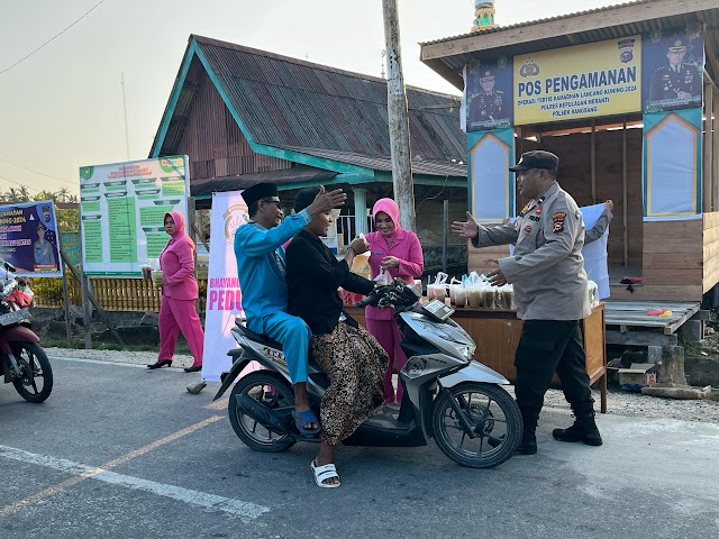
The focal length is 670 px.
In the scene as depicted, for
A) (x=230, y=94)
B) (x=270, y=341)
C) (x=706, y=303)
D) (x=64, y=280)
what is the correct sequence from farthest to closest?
(x=230, y=94) > (x=706, y=303) > (x=64, y=280) > (x=270, y=341)

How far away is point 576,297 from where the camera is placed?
174 inches

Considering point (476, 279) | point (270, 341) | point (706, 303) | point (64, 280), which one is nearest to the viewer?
point (270, 341)

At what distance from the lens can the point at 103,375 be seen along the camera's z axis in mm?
7531

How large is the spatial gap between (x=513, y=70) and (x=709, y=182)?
3.56m

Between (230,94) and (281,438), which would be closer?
(281,438)

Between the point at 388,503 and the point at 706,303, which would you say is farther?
the point at 706,303

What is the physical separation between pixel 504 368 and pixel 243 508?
7.92ft

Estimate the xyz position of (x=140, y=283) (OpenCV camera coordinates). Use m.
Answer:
(-3.73, 0.24, 11.49)

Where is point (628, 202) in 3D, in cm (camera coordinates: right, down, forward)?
(530, -132, 1326)

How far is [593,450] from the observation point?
449 centimetres

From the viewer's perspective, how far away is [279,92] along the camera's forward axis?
16.8 metres

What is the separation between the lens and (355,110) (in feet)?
59.9

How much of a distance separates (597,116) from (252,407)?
7359mm

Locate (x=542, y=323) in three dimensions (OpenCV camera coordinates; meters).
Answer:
(1.20, 0.36, 4.42)

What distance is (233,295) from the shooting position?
22.5 ft

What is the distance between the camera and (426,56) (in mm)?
10617

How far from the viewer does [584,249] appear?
614 centimetres

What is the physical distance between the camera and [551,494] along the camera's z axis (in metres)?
3.75

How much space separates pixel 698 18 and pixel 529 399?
6.90m

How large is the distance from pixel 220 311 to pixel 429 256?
1076cm

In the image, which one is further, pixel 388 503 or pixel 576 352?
pixel 576 352

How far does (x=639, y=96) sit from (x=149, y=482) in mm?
8306
